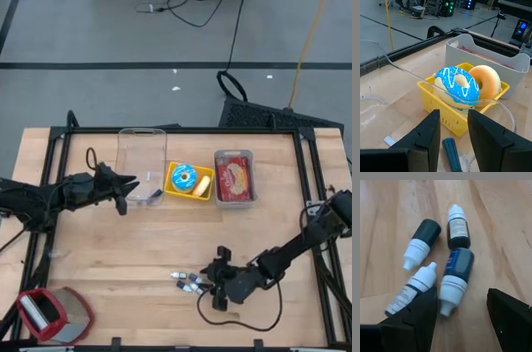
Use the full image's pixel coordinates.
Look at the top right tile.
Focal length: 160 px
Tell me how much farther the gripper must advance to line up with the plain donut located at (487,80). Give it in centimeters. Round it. around 18 cm
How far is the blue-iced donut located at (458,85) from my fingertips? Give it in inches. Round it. around 6 in
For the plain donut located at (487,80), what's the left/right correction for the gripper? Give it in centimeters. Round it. right 8 cm
